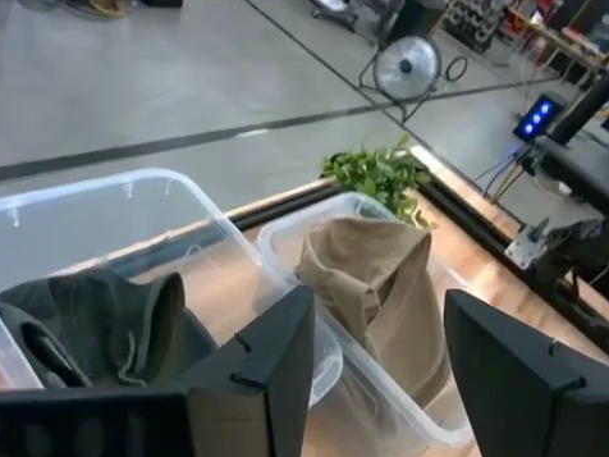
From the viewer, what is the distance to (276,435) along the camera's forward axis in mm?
68

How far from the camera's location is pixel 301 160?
1.96 metres

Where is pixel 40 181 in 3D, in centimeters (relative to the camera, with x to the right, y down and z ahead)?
(-88.2, -15.9, 148.3)

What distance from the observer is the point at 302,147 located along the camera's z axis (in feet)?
6.64

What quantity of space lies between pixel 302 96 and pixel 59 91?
1.12 m

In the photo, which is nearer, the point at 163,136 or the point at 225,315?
the point at 225,315

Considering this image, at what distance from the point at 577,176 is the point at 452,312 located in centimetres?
94.8

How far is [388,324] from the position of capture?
1.347 ft

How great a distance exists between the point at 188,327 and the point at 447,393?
0.941ft

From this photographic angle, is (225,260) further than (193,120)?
No

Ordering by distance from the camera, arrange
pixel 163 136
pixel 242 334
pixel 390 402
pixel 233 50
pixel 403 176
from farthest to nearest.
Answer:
pixel 233 50, pixel 163 136, pixel 403 176, pixel 390 402, pixel 242 334

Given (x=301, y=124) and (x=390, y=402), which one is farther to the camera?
(x=301, y=124)

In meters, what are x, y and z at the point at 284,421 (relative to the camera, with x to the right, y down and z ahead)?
(-0.003, 0.034, 0.073)

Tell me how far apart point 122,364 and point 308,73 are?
2355 mm

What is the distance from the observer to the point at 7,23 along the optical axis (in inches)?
77.09

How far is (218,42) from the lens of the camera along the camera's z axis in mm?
2385

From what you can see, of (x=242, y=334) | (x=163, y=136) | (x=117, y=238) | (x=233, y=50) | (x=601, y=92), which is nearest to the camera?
(x=242, y=334)

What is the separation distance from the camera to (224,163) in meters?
1.79

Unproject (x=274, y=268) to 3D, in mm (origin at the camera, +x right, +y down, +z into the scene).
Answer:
(-24, 33, 352)

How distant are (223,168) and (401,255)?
145.7 cm

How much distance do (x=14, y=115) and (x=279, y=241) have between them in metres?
1.68

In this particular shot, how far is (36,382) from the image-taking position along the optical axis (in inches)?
9.97

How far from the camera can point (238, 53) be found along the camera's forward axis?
238.5cm
